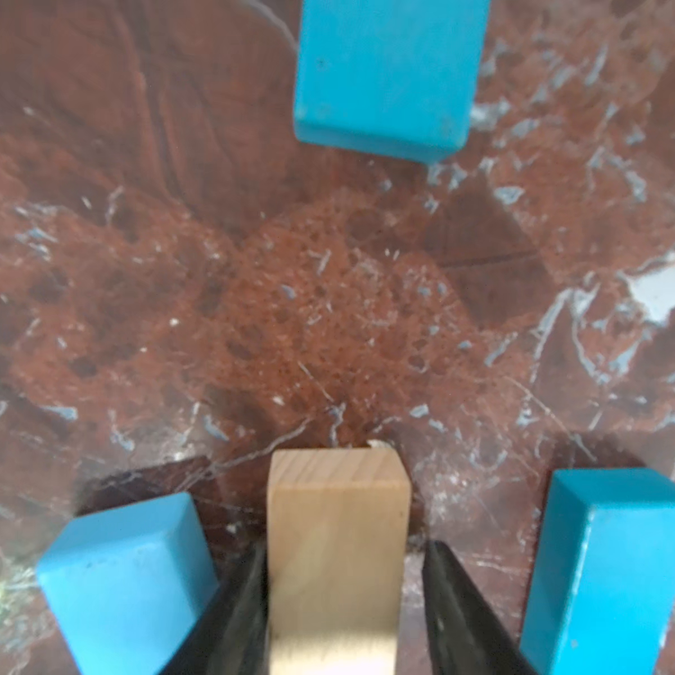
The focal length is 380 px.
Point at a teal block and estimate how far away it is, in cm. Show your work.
Location: (388, 62)
Edges: (297, 66), (475, 83)
Size in pixels = sqrt((475 - 297)**2 + (83 - 66)**2) = 179 px
True size ~ 2.9 cm
Distance = focal length * true size / size in pixels = 380 * 2.9 / 179 = 6.2 cm
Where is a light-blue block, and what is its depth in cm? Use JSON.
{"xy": [621, 516], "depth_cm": 8.6}
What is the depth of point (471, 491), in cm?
9.8
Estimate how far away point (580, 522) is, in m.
0.087
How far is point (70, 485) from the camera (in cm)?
8.8
